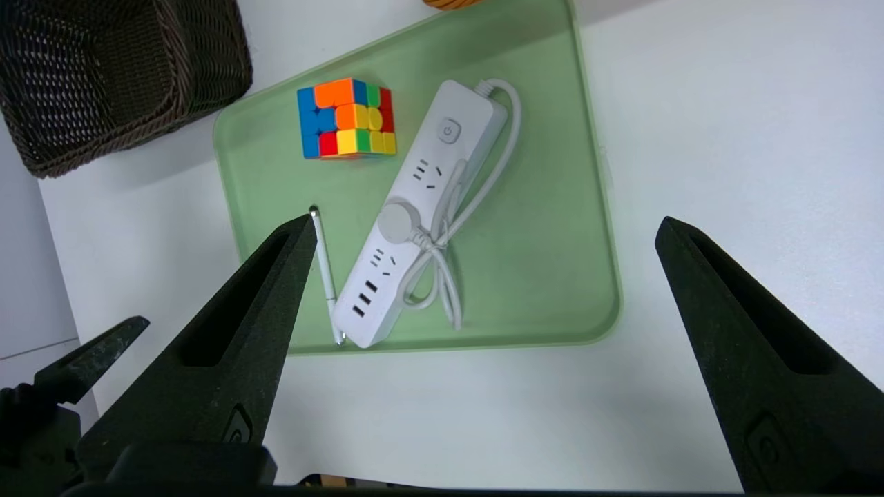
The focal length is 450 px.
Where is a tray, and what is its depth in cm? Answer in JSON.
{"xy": [532, 246], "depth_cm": 35.2}
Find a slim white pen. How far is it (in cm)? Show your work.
Position in the image: (329, 284)
Endpoints: (312, 206), (340, 344)
Span in pixels = √((340 − 312)² + (344 − 206)²) = 141 px
True span ≈ 14.0 cm
Distance = focal length × true span / span in pixels = 450 × 14.0 / 141 = 44.7 cm
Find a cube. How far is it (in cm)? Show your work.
Position in the image: (345, 105)
Endpoints: (299, 122), (392, 114)
Span in pixels = √((392 − 299)² + (122 − 114)²) = 93 px
True span ≈ 7.7 cm
Distance = focal length × true span / span in pixels = 450 × 7.7 / 93 = 37.3 cm
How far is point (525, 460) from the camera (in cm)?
38.1
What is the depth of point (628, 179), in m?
0.32
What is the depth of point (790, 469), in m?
0.07
